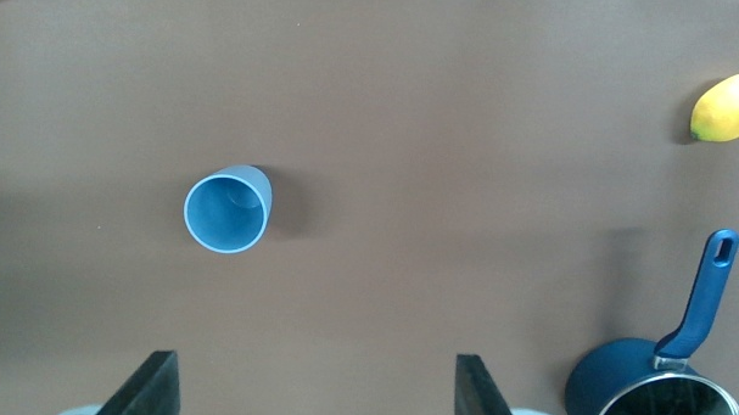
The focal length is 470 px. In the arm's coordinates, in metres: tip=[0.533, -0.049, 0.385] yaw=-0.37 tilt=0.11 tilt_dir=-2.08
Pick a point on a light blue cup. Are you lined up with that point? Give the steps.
Light blue cup: at (229, 205)
Spot straight below the gripper: (344, 169)
Offset right in the picture ≈ -0.133 m
Offset up in the picture ≈ -0.039 m
Picture right, in the arm's axes = (cos(yaw), sin(yaw)) = (cos(-0.37), sin(-0.37)) = (0.932, -0.362)
Picture up, in the arm's axes = (-sin(yaw), cos(yaw)) = (0.362, 0.932)
Move = offset right · picture right + offset up · picture up = -0.133 · (0.932, -0.362) + (-0.039) · (0.362, 0.932) = (-0.138, 0.012) m
Target = tip + move = (0.533, -0.049) + (-0.138, 0.012) = (0.395, -0.037) m
Distance to move = √((-0.138)² + 0.012²) = 0.139 m
Lined up (within 0.02 m)? 0.139 ≥ 0.02, so no
